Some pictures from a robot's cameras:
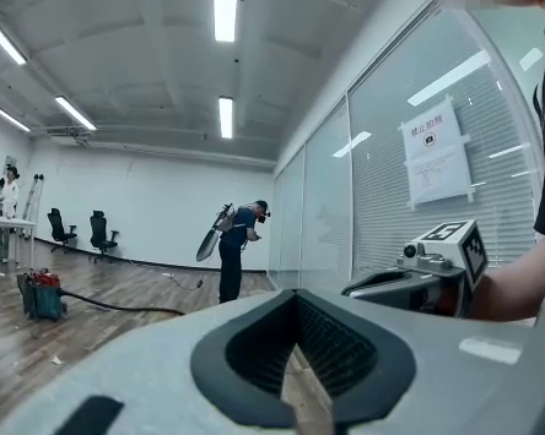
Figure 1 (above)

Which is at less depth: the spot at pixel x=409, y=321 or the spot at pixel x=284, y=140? The spot at pixel x=409, y=321.
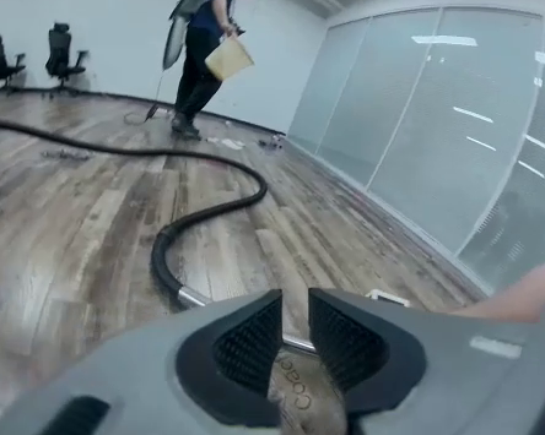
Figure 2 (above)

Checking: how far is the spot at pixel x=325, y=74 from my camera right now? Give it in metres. Around 2.38 m.
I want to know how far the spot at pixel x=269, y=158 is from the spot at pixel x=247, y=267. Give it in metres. Around 1.26 m.
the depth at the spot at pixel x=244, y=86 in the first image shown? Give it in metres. Around 2.82 m.
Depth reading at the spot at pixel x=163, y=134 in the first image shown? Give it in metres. Around 3.82 m.
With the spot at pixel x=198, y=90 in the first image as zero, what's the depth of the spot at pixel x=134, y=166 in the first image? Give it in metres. Around 0.90 m.
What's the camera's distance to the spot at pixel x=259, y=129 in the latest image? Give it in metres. Around 3.13 m.
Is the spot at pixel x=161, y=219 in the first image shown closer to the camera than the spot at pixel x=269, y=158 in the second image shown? Nope.
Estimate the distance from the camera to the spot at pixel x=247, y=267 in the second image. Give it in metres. Around 0.56 m.
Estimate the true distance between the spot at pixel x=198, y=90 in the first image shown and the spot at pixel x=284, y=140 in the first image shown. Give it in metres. Around 1.96 m.
